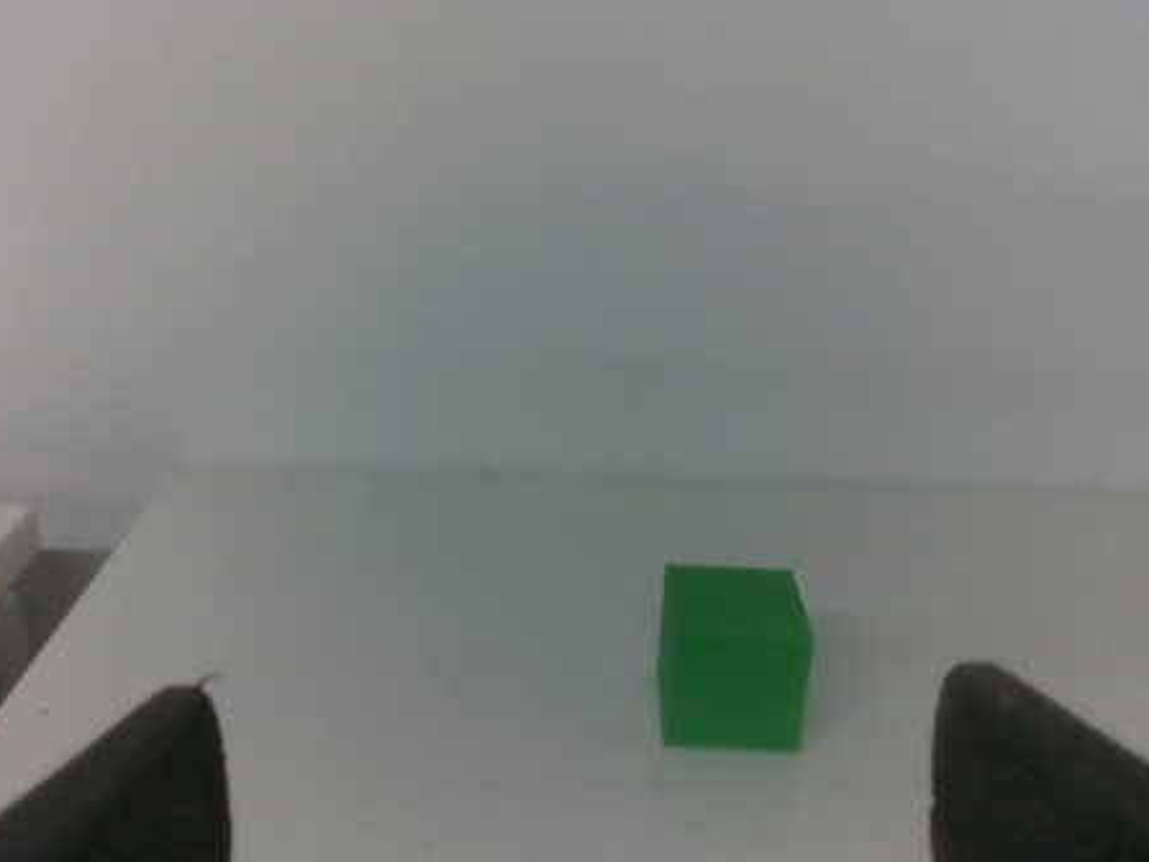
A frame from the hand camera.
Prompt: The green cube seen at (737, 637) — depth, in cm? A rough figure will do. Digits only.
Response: 42

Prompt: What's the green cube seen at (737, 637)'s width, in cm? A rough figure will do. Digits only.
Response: 5

